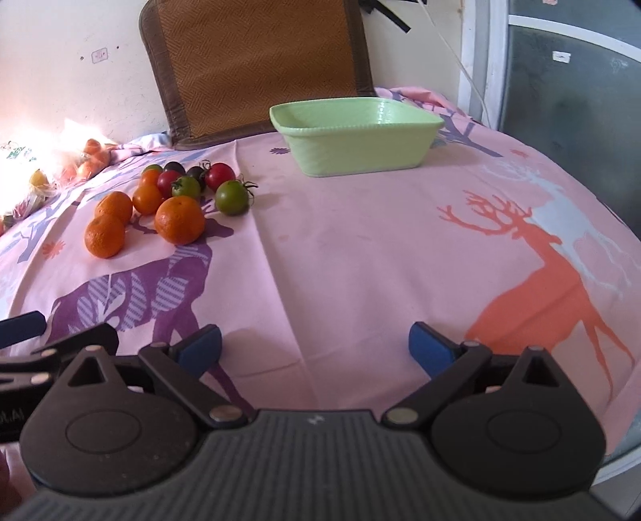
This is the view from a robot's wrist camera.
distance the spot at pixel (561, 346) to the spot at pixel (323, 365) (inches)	5.8
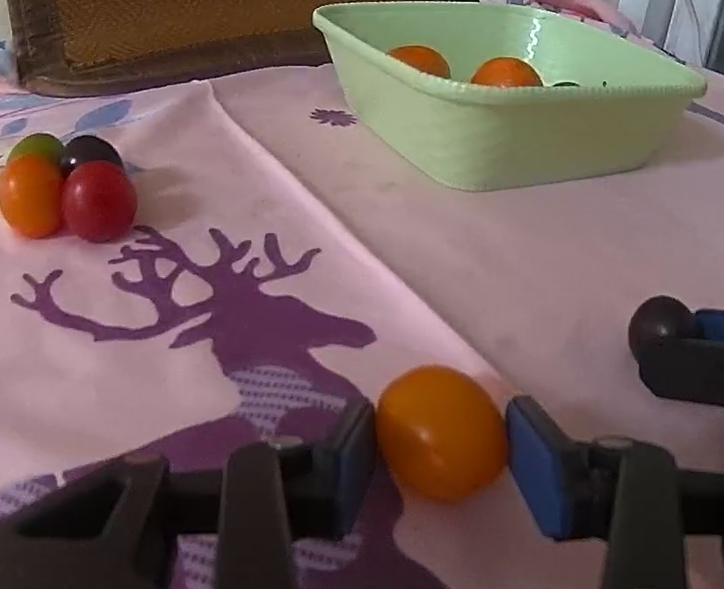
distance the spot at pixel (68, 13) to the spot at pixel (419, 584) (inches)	17.8
